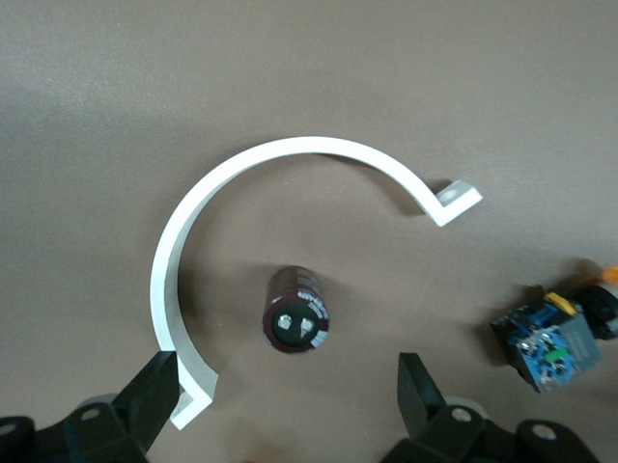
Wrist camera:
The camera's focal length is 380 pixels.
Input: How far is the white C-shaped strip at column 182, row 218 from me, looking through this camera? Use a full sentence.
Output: The estimated depth of the white C-shaped strip at column 182, row 218 from the camera is 17.3 cm.
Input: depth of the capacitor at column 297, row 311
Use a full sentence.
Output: Relative to the camera, the capacitor at column 297, row 311 sits at a depth of 15.9 cm.
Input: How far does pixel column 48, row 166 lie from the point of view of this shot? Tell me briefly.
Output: Pixel column 48, row 166 is at a depth of 18.7 cm.
